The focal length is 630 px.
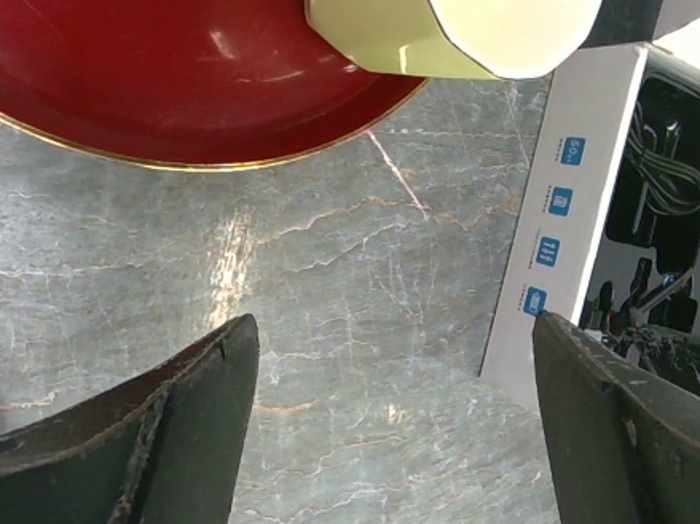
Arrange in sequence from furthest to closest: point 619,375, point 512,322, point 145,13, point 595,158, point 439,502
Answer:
1. point 439,502
2. point 512,322
3. point 595,158
4. point 145,13
5. point 619,375

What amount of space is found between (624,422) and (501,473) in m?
0.36

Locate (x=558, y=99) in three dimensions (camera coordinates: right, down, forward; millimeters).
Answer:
(122, -95, 353)

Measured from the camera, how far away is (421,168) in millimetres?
333

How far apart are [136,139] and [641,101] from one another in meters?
0.28

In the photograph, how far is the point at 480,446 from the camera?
0.40 meters

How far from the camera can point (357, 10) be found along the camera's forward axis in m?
0.22

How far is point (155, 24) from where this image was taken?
25.4cm

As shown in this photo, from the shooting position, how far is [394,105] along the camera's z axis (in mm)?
286

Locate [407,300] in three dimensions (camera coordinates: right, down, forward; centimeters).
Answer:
(3.2, 2.1, 34.9)

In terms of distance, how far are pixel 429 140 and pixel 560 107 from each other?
0.281ft

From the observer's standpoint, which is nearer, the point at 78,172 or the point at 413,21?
the point at 413,21

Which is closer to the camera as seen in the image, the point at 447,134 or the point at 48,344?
the point at 48,344

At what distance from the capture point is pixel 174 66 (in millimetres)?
261

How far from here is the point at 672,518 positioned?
0.07 metres

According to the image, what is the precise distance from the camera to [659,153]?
383 mm

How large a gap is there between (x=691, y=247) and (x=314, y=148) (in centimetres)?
26.4

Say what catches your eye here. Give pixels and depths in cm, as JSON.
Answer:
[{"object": "red plate", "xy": [42, 39], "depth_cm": 23.8}]
